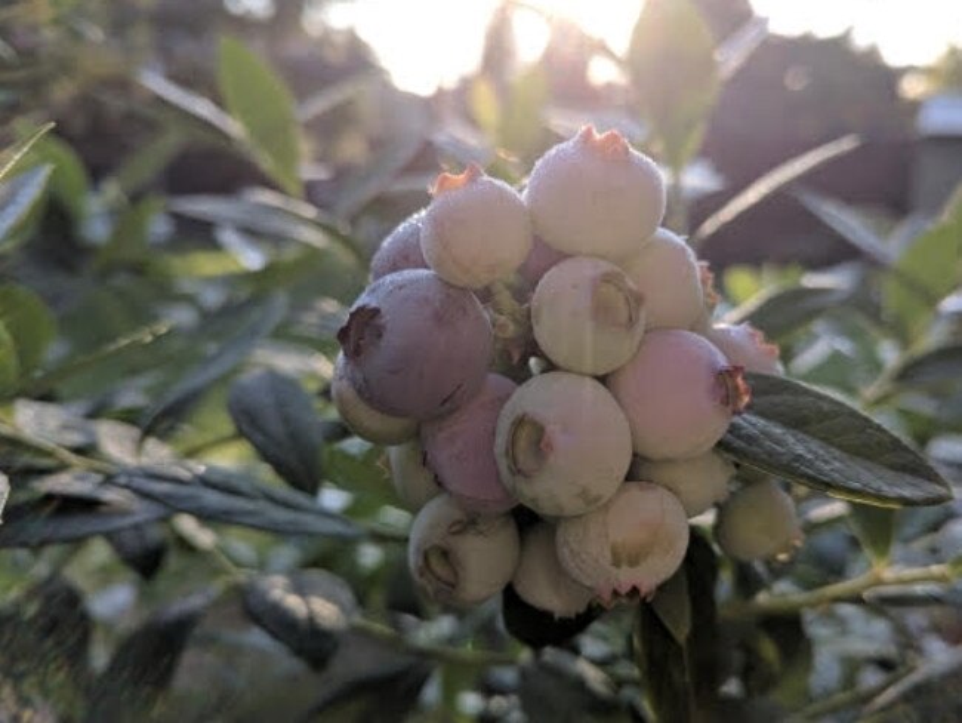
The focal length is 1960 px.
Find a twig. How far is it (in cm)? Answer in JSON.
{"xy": [836, 591], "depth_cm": 23.5}
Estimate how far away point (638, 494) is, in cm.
18.7
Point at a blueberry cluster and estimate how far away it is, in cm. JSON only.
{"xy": [558, 385], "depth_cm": 18.2}
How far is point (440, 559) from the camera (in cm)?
19.5
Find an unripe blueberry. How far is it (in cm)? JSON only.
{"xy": [416, 345], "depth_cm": 18.0}
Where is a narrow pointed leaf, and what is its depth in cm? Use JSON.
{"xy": [829, 448], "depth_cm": 19.4}
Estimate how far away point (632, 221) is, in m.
0.187
